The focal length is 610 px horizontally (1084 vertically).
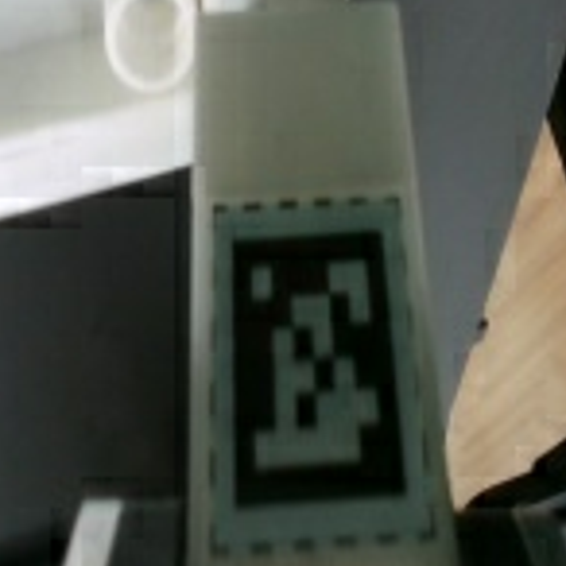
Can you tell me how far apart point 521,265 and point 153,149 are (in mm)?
1677

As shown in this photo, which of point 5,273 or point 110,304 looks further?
point 110,304

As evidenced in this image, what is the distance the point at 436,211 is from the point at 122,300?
0.189 metres

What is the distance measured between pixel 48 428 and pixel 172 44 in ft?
0.740

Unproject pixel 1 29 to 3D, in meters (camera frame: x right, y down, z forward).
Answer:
(-0.109, -0.055, 0.233)

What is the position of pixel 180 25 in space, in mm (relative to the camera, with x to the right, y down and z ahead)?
(-39, -54, 226)

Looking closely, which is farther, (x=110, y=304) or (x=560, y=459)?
(x=560, y=459)

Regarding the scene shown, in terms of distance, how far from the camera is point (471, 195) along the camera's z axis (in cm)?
37.4

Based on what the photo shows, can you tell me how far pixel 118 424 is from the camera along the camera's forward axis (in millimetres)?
413

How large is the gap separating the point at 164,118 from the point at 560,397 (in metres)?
2.313

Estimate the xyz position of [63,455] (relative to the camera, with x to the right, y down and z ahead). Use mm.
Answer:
(-148, 66, 418)

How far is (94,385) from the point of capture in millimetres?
382

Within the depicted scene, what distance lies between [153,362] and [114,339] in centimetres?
3.0

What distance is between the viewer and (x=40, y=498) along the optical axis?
443mm

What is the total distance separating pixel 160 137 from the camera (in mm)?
242

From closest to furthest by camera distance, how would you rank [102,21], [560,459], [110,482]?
[102,21] → [110,482] → [560,459]

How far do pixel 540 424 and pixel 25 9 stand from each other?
240.7 cm

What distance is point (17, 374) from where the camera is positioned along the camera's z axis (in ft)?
1.171

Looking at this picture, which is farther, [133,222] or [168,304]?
[168,304]

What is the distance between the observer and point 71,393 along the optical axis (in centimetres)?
38.1

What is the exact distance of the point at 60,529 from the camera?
47.6 centimetres

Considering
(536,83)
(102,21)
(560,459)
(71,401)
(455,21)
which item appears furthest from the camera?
(560,459)

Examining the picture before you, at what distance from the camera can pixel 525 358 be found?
2.056 meters
